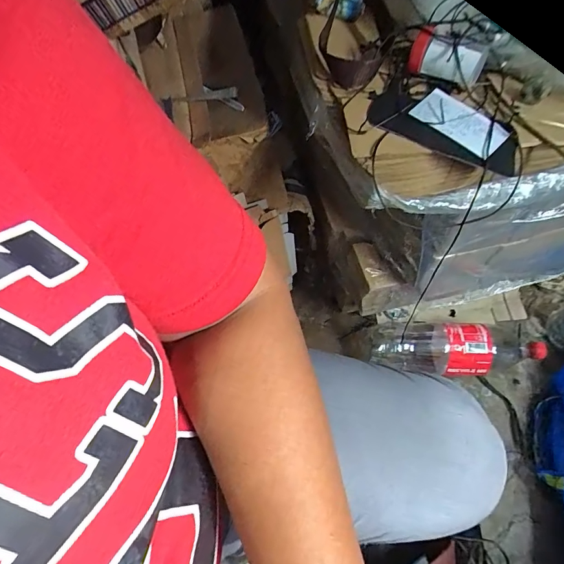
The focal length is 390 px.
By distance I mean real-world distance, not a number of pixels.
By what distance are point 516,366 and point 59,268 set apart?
811 mm

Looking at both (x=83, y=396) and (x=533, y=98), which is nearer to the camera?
(x=83, y=396)

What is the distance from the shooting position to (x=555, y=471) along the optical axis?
599mm

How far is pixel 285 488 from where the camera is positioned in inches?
7.72

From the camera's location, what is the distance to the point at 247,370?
20.9 centimetres

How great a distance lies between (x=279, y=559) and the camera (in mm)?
190

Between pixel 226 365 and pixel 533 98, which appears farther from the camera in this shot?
pixel 533 98

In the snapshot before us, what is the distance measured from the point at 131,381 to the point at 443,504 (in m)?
0.238

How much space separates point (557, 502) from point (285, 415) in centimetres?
64.5

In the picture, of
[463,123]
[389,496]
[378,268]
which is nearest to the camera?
[389,496]

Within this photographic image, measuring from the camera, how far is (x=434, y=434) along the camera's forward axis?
0.273 m

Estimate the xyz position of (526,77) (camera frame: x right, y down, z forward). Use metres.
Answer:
(0.251, -0.210, 0.404)

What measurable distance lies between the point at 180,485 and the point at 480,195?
384 millimetres

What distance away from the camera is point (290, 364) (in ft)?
0.704

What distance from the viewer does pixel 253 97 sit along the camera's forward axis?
23.52 inches

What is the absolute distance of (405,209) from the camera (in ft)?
1.316

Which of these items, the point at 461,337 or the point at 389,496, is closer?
the point at 389,496

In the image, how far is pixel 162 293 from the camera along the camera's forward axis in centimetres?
19.4

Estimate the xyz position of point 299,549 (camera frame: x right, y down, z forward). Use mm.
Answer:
(8, 128, 188)

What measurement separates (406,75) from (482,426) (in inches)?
14.01

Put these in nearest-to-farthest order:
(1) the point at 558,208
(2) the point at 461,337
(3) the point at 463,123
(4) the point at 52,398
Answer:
(4) the point at 52,398, (3) the point at 463,123, (1) the point at 558,208, (2) the point at 461,337

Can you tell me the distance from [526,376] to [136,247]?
0.779 metres

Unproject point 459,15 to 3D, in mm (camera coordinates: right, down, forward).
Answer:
(180, -270, 400)
